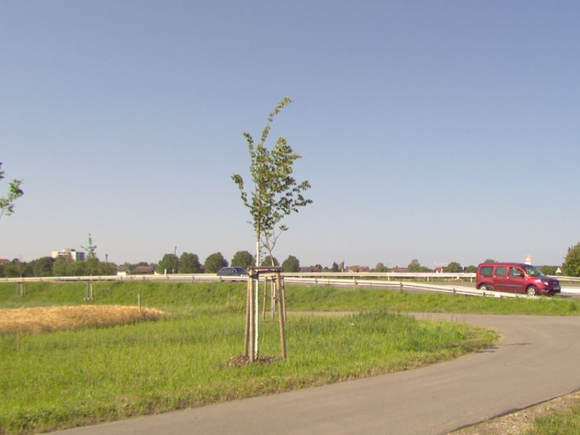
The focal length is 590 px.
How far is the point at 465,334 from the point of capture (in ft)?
49.2

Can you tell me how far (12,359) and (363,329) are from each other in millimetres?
9104

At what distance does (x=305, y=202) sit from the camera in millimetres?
11242

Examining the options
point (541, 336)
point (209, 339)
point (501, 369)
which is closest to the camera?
point (501, 369)

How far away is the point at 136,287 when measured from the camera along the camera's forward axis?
2214 inches

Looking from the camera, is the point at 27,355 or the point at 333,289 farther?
the point at 333,289

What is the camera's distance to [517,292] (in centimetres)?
2826

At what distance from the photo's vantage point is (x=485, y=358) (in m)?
11.3

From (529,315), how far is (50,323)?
1703 cm

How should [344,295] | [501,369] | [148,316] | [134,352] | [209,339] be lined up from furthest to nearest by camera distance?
1. [344,295]
2. [148,316]
3. [209,339]
4. [134,352]
5. [501,369]

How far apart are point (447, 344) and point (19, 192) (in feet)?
36.4

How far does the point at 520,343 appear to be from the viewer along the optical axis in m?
13.6

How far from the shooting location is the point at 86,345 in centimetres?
1565

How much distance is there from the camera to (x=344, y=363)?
10.3 metres

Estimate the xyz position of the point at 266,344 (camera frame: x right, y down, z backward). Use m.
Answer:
(-0.57, 3.09, -14.67)

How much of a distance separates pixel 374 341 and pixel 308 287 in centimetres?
2546

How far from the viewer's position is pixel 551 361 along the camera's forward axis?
34.6ft

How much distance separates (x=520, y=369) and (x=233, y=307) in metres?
21.8

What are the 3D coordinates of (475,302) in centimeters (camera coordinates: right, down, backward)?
(914, 400, -2843)

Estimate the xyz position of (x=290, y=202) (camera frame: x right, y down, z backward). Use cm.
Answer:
(2, -27, -1156)

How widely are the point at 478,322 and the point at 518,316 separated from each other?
2999 mm

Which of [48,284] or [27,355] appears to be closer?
[27,355]

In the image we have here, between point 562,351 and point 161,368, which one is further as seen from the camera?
point 562,351
